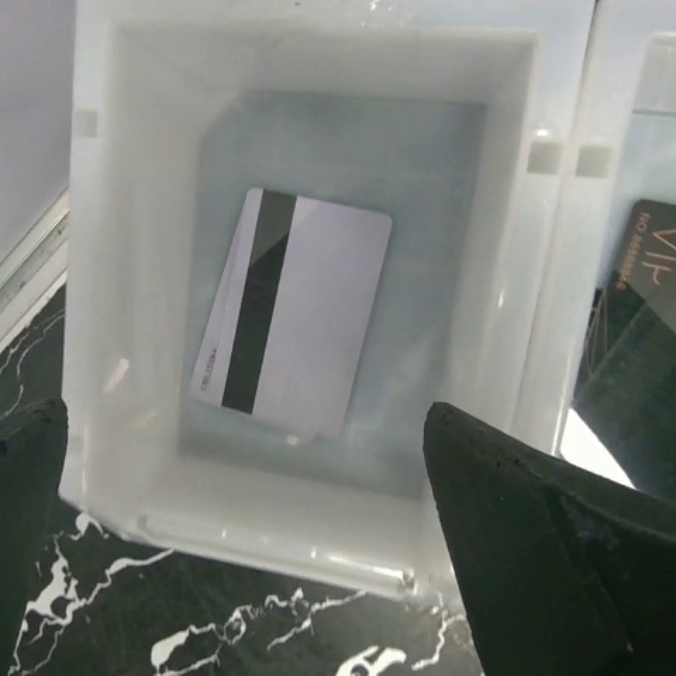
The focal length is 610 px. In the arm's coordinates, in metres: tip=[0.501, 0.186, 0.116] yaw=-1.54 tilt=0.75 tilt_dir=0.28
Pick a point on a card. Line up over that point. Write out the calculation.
Card: pixel (285, 337)
Where the gripper would land: (294, 356)
Gap right in the picture ≈ -0.004 m
Gap up in the picture ≈ 0.007 m
Picture right, in the arm's axes = (cos(yaw), sin(yaw)) = (cos(-1.54), sin(-1.54)) = (0.031, -1.000)
Picture up, in the arm's axes = (-sin(yaw), cos(yaw)) = (1.000, 0.031)
Move = gap right · picture right + gap up · picture up = -0.004 · (0.031, -1.000) + 0.007 · (1.000, 0.031) = (0.007, 0.004) m
New position = tip + move = (0.501, 0.186) + (0.007, 0.004) = (0.508, 0.190) m
Length of the move = √(0.007² + 0.004²) = 0.008 m
Lined up to begin with (within 0.02 m)? 0.008 < 0.02, so yes
